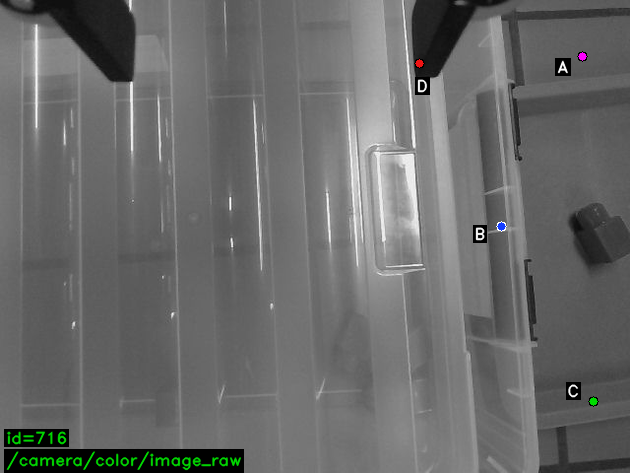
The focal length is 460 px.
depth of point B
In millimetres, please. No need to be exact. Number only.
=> 304
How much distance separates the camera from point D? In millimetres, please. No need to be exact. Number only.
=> 137
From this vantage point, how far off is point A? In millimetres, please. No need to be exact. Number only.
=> 489
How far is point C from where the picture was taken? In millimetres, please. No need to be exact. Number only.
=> 433
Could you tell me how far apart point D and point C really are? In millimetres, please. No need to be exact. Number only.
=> 433
